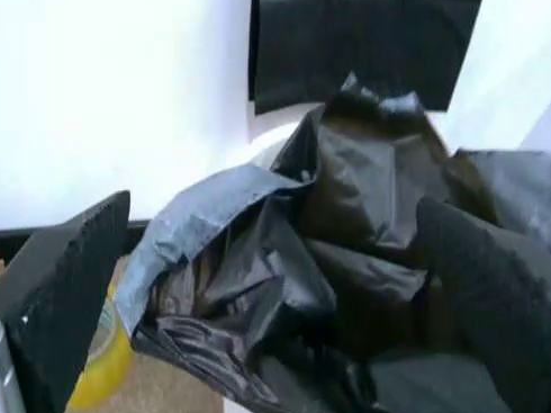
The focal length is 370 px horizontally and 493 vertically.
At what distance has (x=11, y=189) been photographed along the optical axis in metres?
0.481

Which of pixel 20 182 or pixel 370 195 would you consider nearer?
pixel 370 195

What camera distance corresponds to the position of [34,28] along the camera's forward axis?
1.316 ft

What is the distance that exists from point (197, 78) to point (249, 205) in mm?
292

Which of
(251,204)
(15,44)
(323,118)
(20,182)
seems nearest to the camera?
(251,204)

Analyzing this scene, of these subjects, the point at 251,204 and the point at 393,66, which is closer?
the point at 251,204

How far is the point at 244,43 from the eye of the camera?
0.483m

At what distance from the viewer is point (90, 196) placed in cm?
52.1

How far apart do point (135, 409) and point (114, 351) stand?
59 mm

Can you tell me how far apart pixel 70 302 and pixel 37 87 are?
448 mm

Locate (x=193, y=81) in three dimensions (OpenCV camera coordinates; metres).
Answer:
(-0.111, -0.127, 0.486)

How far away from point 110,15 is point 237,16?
0.157m

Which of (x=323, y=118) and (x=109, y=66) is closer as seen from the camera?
(x=323, y=118)

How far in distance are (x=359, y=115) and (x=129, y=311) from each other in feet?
0.671

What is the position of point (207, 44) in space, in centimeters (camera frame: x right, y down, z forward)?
(-8.9, -15.9, 47.0)

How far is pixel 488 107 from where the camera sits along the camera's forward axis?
0.655 meters

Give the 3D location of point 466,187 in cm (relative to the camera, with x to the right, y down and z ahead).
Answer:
(15.1, -1.1, 30.3)

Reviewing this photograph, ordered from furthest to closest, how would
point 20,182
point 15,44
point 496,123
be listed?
point 496,123
point 20,182
point 15,44

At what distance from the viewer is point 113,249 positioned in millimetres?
108

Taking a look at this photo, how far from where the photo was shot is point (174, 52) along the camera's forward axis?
1.514 ft

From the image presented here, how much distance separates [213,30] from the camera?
46.4 centimetres

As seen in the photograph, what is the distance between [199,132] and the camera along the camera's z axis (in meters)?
0.524

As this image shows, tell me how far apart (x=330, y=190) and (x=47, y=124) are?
0.390 metres
